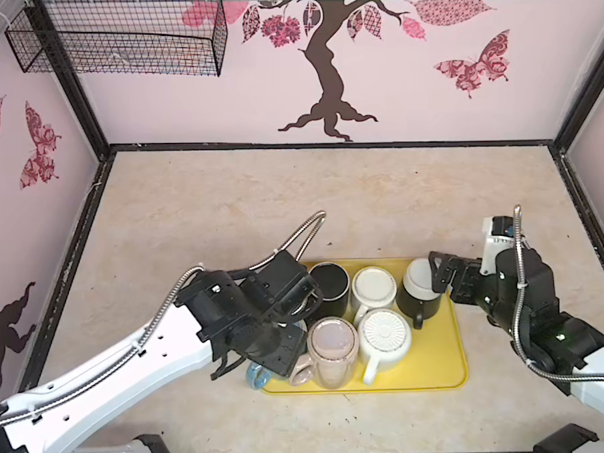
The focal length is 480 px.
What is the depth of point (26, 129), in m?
0.96
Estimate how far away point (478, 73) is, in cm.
115.2
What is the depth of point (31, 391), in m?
0.43
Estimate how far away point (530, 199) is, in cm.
113.7
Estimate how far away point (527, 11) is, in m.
1.02
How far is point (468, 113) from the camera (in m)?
1.23
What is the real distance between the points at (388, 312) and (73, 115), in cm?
84.7
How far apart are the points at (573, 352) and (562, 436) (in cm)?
19.6
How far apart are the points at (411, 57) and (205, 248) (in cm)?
63.0
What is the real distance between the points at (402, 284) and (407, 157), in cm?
42.5
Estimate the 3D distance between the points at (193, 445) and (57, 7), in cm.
85.0
